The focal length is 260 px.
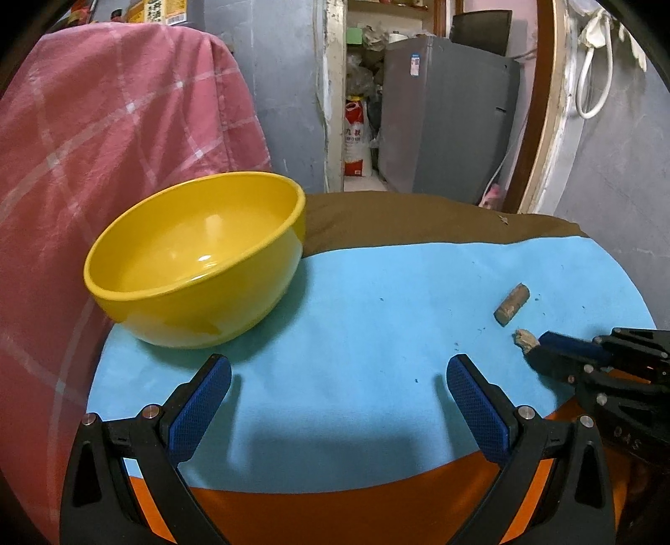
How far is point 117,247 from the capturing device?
0.405ft

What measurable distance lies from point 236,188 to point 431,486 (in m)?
0.219

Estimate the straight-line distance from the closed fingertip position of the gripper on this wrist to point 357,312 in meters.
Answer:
0.030

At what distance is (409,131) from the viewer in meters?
0.941

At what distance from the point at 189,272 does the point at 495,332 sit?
0.221 meters

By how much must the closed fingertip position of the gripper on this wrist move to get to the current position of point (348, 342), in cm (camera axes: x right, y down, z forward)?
(0.7, -0.2, 0.8)

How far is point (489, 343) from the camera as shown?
0.139 m

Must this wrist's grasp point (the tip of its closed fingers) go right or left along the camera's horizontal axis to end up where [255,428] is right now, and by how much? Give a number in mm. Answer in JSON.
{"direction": "left", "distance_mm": 38}

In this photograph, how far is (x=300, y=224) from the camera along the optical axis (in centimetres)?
12.5

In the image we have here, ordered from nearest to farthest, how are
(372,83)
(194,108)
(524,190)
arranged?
(194,108) < (524,190) < (372,83)

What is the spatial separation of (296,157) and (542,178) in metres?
0.810

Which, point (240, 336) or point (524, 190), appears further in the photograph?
point (524, 190)

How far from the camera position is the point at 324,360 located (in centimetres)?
13.1

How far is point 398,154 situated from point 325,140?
0.699 metres

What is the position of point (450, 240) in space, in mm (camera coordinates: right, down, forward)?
(94, -34, 194)

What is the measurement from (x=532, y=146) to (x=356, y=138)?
990 millimetres

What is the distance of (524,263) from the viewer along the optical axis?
17.9 centimetres

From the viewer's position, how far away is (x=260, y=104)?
1.513 ft

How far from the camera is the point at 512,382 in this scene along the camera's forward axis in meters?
0.118

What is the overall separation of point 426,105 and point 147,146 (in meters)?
0.961

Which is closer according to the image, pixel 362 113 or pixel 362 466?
pixel 362 466

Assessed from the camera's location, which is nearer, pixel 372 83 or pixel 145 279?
pixel 145 279

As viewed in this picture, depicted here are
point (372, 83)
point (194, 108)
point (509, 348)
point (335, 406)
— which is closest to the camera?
point (335, 406)

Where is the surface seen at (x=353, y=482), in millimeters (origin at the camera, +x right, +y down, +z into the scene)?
(7, 85, 85)

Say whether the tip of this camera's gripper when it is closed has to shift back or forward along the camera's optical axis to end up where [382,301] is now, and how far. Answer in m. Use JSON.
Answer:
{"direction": "forward", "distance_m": 0.027}

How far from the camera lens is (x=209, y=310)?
92 millimetres

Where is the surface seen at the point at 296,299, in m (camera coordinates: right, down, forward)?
(-0.025, 0.011, 0.160)
